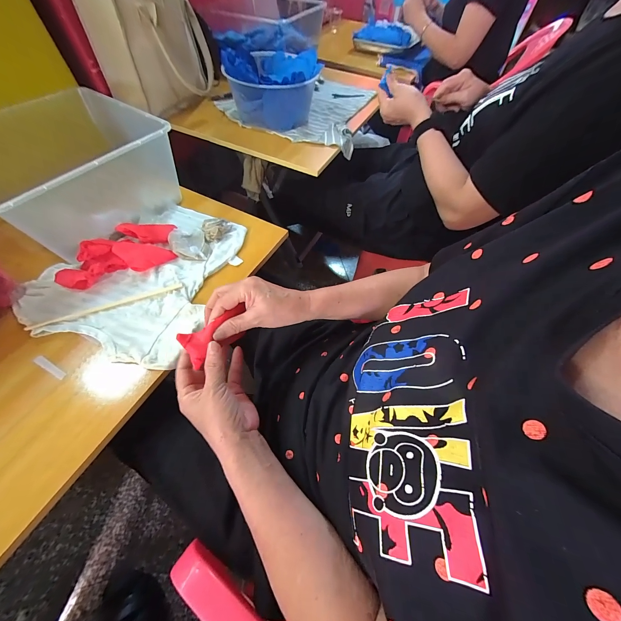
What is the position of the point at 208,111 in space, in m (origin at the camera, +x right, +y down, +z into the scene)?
(-0.276, -0.536, 0.709)

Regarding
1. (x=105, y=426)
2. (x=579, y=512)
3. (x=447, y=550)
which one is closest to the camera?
(x=579, y=512)

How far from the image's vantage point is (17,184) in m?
0.561

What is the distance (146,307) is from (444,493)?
1.483 ft

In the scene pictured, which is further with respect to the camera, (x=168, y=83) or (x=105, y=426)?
(x=168, y=83)

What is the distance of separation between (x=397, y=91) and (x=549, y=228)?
1.731 feet

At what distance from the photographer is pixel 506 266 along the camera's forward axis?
0.680 feet

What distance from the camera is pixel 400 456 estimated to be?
0.609ft

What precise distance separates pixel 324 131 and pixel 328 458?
72.9cm

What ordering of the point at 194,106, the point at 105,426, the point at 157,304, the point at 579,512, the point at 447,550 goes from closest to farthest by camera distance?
1. the point at 579,512
2. the point at 447,550
3. the point at 105,426
4. the point at 157,304
5. the point at 194,106

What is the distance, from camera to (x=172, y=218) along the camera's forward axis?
21.51 inches

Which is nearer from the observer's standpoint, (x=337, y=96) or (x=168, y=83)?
(x=168, y=83)

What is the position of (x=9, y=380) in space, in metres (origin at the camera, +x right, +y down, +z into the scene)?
(-0.420, 0.097, 0.367)

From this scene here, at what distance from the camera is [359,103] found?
0.765 meters

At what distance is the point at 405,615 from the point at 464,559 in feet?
0.158

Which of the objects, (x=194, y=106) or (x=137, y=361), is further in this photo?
(x=194, y=106)

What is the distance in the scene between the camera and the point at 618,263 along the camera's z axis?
0.492 ft

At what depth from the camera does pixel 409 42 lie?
1080 mm

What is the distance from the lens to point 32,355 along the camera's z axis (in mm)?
387

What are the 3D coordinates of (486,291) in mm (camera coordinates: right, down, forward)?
(138, -15, 206)

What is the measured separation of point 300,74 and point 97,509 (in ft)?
3.878

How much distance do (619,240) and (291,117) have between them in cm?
69.8

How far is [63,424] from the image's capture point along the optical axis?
1.121 feet
